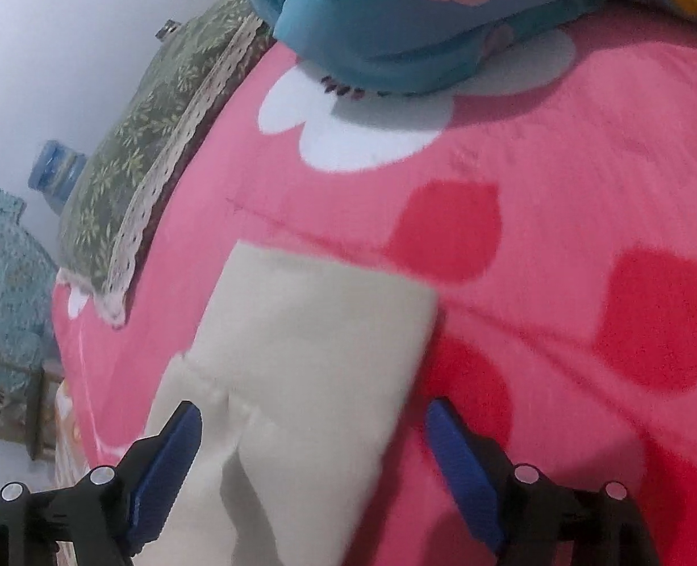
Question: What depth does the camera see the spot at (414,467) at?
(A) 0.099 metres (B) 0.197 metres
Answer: (A) 0.099 metres

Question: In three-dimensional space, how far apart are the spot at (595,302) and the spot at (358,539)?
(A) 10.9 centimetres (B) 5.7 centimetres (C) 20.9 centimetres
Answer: (A) 10.9 centimetres

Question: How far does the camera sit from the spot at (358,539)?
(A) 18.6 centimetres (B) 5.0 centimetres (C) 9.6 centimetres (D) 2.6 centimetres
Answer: (C) 9.6 centimetres

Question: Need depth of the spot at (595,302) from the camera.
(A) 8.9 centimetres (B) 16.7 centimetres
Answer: (A) 8.9 centimetres

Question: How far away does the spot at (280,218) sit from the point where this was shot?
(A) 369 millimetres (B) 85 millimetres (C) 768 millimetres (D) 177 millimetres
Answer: (D) 177 millimetres

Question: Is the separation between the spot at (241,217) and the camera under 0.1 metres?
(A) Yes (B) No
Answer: (B) No

